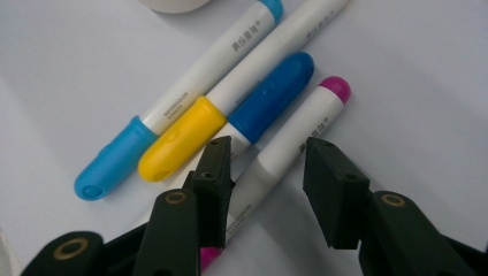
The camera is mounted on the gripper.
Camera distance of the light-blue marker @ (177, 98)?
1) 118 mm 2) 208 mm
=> 1
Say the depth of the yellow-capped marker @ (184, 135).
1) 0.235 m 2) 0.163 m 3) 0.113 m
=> 3
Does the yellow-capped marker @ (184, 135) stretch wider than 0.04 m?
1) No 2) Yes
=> 1
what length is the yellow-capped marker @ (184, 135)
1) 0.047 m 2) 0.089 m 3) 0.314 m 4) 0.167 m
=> 1
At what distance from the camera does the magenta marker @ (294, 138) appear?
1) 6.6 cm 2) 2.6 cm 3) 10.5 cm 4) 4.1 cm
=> 3
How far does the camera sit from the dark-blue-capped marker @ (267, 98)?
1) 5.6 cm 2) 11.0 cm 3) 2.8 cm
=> 2
